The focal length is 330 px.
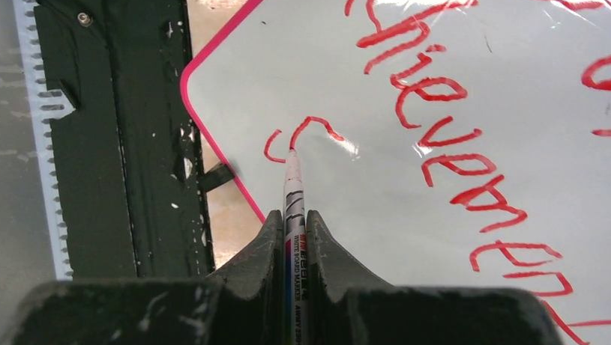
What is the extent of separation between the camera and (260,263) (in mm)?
86

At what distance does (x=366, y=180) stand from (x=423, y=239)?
51mm

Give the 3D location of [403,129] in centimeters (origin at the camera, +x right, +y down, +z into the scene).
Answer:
(5.4, -2.4, 17.9)

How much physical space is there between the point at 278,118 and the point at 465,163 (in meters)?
0.116

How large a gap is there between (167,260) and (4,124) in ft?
0.568

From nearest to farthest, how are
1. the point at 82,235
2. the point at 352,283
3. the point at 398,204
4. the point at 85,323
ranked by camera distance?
1. the point at 85,323
2. the point at 352,283
3. the point at 398,204
4. the point at 82,235

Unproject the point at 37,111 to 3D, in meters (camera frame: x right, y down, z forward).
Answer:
(-0.223, -0.051, 0.267)

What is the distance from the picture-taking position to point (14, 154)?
0.268 metres

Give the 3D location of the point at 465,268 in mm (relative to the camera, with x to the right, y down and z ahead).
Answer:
(99, 59, 199)

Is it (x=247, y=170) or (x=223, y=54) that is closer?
(x=223, y=54)

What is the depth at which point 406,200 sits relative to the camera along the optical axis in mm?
197

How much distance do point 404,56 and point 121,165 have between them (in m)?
0.243

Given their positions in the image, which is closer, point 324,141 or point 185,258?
point 324,141

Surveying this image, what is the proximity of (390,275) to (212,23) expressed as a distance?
254 millimetres

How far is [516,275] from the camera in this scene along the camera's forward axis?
0.607 ft

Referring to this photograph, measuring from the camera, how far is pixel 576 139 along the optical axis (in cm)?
14.5

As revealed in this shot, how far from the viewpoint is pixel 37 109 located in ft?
0.876

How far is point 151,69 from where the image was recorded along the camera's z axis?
0.278 meters

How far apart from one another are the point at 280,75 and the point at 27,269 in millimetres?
278

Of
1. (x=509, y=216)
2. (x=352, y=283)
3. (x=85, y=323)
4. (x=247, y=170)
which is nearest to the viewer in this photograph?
(x=85, y=323)

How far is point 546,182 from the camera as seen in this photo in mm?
158

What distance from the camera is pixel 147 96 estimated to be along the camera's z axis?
0.916 ft

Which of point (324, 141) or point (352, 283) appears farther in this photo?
point (324, 141)
